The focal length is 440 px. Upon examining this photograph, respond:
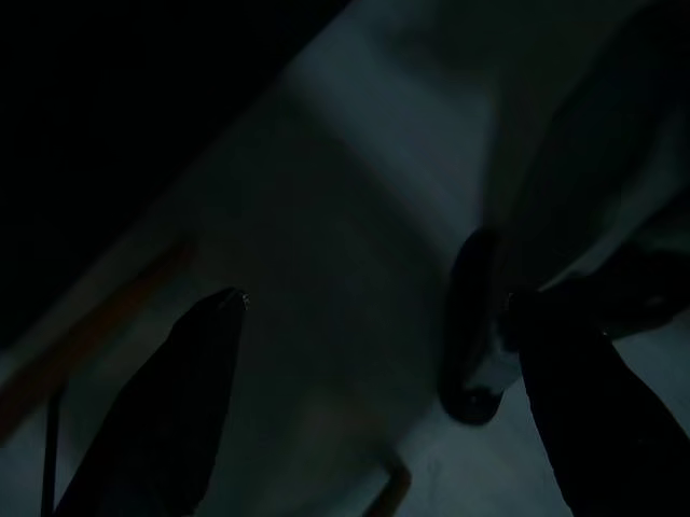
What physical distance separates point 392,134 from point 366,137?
1.26 inches

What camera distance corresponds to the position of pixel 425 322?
50.0cm

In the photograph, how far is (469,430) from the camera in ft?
1.547

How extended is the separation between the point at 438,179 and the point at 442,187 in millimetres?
11

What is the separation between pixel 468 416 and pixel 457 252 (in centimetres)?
17.8

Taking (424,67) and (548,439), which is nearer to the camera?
(548,439)

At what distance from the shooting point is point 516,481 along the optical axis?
46.1cm

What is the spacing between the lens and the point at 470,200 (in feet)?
1.637

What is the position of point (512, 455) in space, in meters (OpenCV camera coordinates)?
(0.173, 0.209, 0.461)

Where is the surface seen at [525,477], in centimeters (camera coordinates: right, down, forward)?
(18.6, 23.2, 45.9)

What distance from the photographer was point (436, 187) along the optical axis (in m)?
0.505

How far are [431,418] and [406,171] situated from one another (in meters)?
0.280

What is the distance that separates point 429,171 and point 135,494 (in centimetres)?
47.7

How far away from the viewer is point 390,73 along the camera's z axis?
497mm

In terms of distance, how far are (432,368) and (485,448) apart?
9.8cm

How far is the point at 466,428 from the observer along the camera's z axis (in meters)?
0.472

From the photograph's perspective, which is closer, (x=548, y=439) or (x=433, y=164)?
(x=548, y=439)

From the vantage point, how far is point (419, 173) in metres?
0.508

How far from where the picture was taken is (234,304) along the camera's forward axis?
98mm

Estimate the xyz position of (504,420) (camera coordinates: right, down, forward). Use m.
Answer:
(0.165, 0.173, 0.464)

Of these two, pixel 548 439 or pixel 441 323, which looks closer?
pixel 548 439
